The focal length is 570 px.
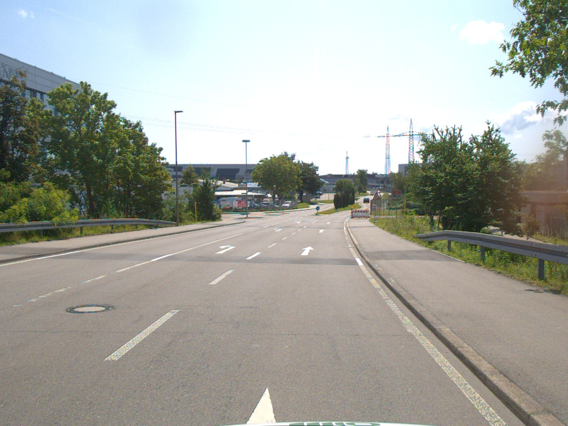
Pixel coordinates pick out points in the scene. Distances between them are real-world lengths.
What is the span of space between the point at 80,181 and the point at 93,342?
31876 mm

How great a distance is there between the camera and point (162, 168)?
40.7 meters

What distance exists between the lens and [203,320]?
7849 mm

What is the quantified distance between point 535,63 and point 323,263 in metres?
7.53

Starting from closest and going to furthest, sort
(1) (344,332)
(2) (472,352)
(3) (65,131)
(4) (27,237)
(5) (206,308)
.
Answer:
1. (2) (472,352)
2. (1) (344,332)
3. (5) (206,308)
4. (4) (27,237)
5. (3) (65,131)

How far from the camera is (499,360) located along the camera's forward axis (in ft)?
17.8

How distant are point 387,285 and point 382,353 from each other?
5671mm

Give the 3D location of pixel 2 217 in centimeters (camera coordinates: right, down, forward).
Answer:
(-1052, 16, 2184)

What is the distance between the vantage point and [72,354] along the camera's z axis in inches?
239

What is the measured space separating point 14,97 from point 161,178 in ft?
49.0

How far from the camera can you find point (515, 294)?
923 centimetres

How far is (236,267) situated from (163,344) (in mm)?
8622

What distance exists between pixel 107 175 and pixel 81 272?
72.2 ft

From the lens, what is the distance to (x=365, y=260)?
17.3 m

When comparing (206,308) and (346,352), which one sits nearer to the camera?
(346,352)

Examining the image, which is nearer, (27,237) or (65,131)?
(27,237)

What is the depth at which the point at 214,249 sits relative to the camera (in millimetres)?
21386

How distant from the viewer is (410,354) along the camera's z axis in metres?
6.10

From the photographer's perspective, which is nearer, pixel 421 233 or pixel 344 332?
pixel 344 332

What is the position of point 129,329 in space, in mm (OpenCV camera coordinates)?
(-1946, 1401, 7301)

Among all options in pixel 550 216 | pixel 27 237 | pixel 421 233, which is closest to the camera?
pixel 27 237

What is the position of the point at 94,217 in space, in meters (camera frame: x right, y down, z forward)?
(-10.37, 0.25, 31.73)

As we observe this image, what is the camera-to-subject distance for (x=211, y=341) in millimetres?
6707
